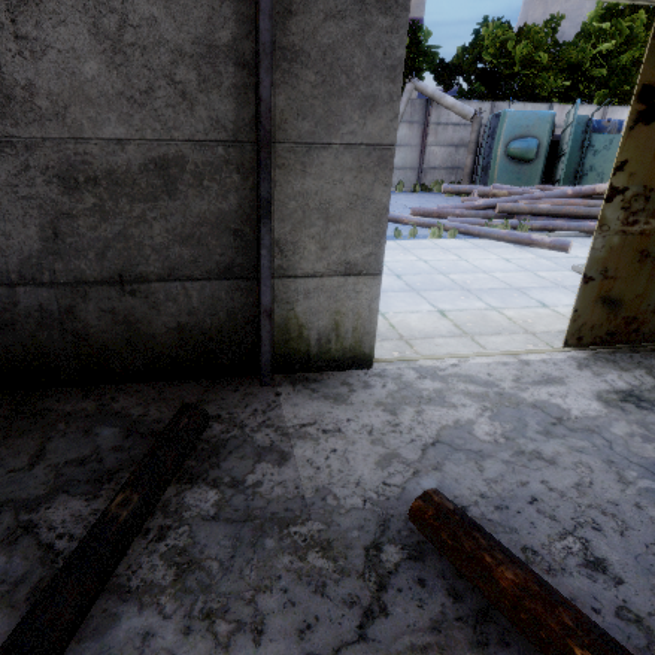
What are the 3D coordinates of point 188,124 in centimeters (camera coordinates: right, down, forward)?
(-127, -184, 431)

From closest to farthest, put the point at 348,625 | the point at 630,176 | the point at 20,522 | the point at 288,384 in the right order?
1. the point at 348,625
2. the point at 20,522
3. the point at 288,384
4. the point at 630,176

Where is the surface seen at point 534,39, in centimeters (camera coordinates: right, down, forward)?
(930, -1301, 2258)

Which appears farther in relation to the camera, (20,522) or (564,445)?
(564,445)

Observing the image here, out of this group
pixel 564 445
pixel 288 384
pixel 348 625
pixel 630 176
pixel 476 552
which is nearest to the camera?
pixel 348 625

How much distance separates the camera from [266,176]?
4.41m

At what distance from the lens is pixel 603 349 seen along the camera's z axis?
22.0ft

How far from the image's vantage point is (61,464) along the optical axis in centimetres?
390

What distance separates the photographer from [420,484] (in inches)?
157

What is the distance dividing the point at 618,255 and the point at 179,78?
18.0 ft

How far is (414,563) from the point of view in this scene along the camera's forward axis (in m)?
3.26

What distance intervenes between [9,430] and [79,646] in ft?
8.14

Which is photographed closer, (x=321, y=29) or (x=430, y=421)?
(x=321, y=29)

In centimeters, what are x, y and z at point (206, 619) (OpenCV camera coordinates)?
(-73, 175, 277)

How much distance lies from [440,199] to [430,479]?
17.5 meters

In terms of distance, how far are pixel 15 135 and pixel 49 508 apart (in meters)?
3.14

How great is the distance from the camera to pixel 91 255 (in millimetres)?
4554

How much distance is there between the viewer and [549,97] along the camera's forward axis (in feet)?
79.3

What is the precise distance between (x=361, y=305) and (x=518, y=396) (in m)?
2.01

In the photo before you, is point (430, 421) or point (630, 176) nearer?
point (430, 421)

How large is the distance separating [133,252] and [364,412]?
9.27 ft

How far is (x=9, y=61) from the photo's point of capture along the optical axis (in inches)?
150

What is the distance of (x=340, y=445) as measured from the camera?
14.4 feet
